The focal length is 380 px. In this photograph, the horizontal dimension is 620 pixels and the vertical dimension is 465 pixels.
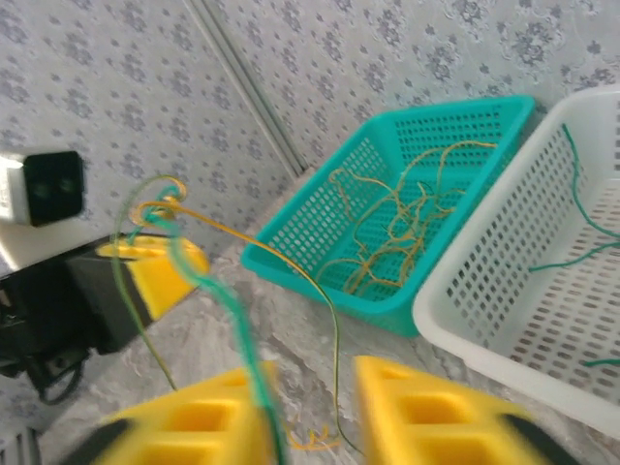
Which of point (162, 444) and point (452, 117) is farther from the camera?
point (452, 117)

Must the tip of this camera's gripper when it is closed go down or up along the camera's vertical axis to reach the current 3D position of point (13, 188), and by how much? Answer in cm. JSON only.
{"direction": "up", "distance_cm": 5.9}

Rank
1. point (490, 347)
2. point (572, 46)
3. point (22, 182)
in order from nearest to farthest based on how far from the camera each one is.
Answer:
point (22, 182), point (490, 347), point (572, 46)

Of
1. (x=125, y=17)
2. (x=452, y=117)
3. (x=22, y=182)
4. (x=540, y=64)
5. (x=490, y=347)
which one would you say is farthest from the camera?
(x=125, y=17)

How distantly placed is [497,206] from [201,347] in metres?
0.452

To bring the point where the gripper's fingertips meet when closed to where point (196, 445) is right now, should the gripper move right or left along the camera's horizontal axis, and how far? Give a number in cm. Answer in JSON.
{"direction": "left", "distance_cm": 1.9}

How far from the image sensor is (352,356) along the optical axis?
1.410 ft

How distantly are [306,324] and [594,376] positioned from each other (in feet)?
1.014

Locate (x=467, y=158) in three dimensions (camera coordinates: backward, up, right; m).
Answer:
(-0.551, 0.109, 0.228)

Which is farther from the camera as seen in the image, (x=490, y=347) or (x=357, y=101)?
(x=357, y=101)

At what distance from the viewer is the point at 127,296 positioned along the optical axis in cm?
20.6

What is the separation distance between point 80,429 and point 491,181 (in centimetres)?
66.2

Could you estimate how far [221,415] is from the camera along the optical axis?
7.1 cm

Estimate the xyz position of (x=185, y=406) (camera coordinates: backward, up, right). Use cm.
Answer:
(-7.1, -3.3, -2.4)

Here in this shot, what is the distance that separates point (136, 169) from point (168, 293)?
568 millimetres

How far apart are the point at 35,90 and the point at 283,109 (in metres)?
0.439

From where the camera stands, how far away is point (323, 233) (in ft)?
1.872

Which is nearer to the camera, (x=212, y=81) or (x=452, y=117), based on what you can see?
(x=452, y=117)

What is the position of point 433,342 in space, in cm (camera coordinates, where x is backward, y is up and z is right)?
(-27.8, -8.1, 9.0)

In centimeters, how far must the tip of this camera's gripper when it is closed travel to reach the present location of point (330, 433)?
32.6

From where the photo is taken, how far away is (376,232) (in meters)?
0.566

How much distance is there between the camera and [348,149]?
0.597 meters

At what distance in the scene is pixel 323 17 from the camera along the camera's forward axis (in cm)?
57.9

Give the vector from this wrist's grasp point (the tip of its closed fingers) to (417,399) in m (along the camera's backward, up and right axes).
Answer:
(0.022, 0.004, 0.019)

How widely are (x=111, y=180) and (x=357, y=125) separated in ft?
1.500

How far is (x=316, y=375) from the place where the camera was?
17.09 inches

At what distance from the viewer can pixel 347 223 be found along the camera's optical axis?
595mm
